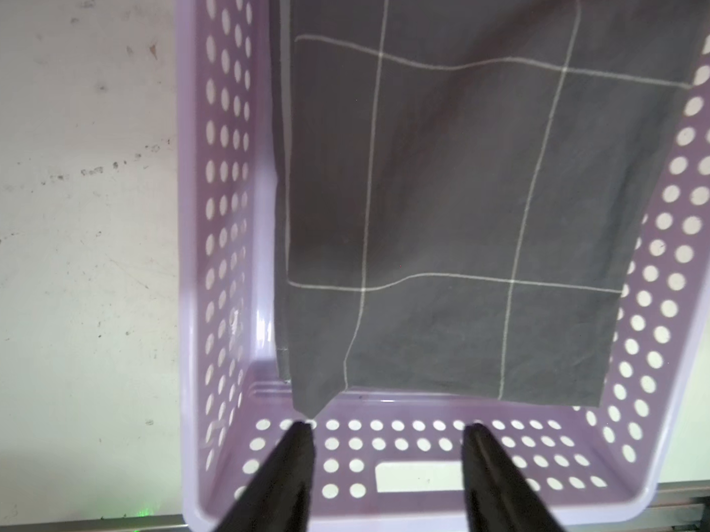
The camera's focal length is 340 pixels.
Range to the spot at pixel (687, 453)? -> 281 millimetres
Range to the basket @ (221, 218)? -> 155 millimetres
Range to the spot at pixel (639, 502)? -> 181 millimetres
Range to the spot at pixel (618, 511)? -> 182 millimetres
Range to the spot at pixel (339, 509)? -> 178 millimetres
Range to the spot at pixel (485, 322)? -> 178 millimetres
